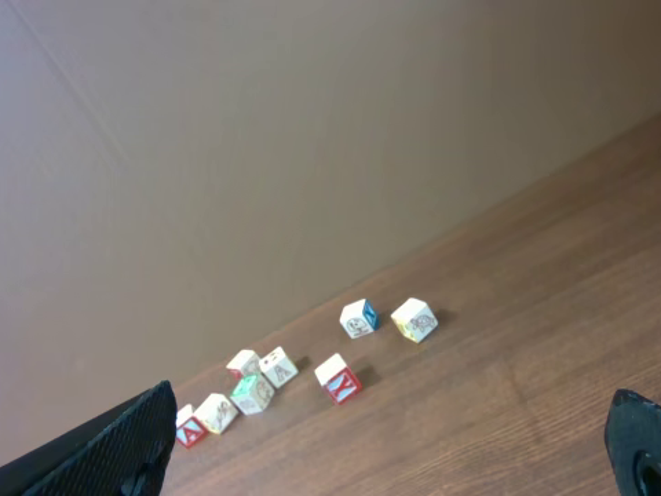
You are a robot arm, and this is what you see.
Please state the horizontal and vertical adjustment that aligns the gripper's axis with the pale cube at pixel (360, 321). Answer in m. Move 0.038 m left and 0.219 m down.
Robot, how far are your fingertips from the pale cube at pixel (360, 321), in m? It's 0.422 m.
